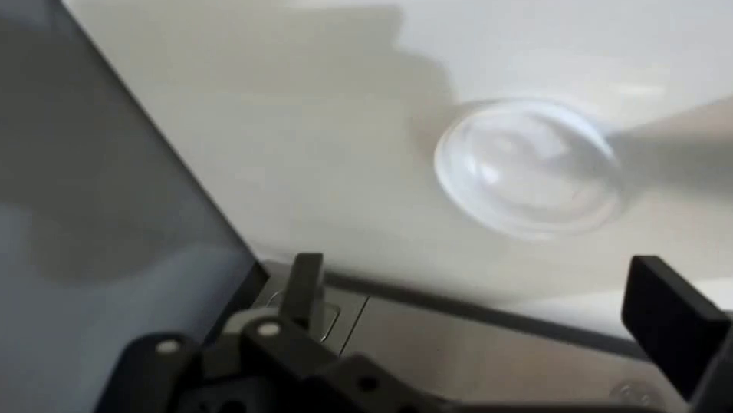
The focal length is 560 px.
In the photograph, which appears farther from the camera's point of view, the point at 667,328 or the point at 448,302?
the point at 448,302

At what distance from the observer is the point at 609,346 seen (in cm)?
38.0

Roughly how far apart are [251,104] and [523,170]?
0.558 feet

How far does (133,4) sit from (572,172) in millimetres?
260

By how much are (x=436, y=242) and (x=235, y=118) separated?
0.156 meters

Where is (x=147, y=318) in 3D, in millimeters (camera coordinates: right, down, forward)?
(-182, 93, 467)

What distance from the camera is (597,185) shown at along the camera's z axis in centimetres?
27.0

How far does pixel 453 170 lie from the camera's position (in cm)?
30.1

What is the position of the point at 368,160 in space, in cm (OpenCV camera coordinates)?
(0.1, -2.8, 33.9)

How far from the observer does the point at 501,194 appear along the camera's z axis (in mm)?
305

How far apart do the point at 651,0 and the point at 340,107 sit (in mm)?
164

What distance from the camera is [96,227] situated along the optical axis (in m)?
0.415

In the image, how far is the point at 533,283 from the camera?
1.199ft

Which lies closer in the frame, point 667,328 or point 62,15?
point 667,328

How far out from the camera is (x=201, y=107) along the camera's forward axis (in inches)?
14.95

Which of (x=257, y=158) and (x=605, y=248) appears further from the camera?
(x=257, y=158)

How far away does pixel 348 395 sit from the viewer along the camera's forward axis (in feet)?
0.286

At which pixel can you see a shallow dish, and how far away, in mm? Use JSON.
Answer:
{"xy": [528, 167], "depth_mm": 283}
